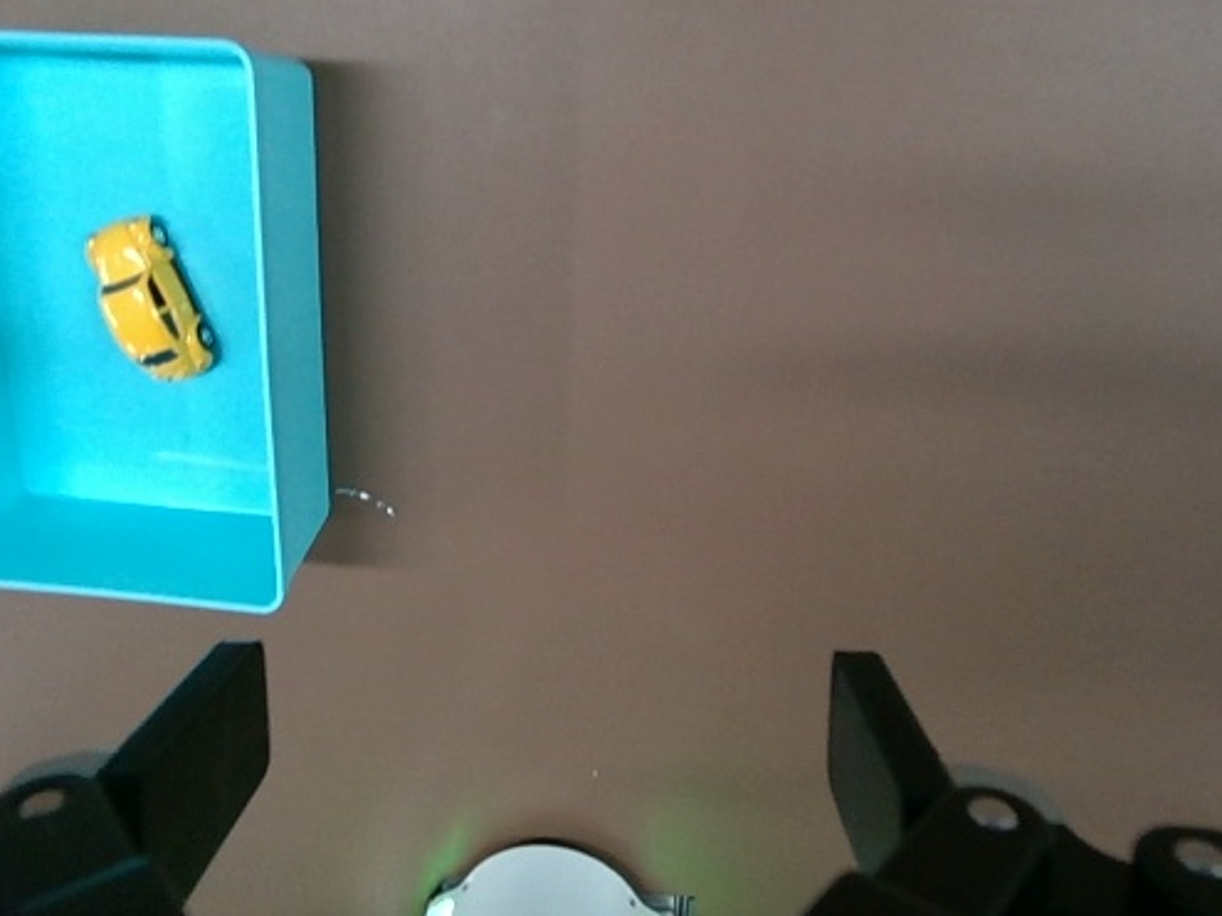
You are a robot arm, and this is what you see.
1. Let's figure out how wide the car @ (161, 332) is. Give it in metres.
I'd put it at 0.049 m.
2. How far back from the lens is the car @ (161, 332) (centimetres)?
Estimated at 58.8 cm.
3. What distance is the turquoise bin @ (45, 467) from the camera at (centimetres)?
66.5 cm, roughly.
